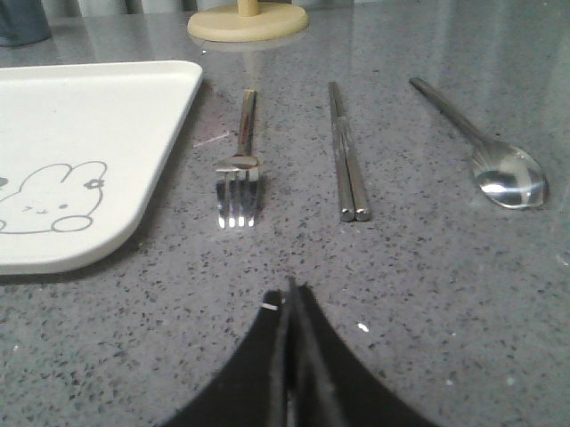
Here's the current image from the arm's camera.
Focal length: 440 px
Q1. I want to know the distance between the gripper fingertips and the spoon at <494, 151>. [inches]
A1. 7.3 inches

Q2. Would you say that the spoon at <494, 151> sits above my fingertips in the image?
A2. Yes

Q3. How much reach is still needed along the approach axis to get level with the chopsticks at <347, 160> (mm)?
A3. 160 millimetres

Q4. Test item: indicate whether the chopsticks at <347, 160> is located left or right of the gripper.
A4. Right

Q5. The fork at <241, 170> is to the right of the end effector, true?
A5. No

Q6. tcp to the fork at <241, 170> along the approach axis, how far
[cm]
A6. 13.3 centimetres

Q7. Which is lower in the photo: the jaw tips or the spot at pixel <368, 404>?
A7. The spot at pixel <368, 404>

